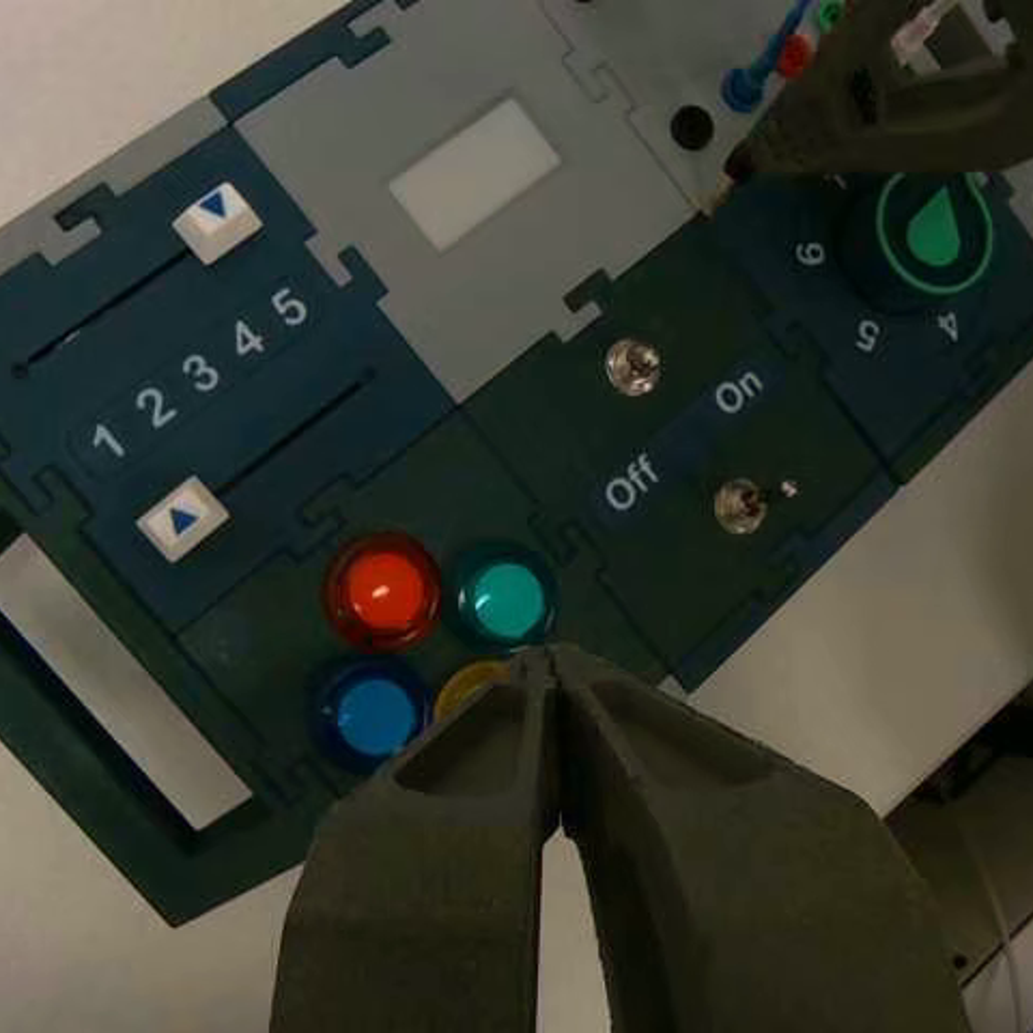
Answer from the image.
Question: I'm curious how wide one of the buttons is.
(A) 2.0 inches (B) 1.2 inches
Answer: (B) 1.2 inches

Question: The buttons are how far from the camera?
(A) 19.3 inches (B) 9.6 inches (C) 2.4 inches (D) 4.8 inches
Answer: (B) 9.6 inches

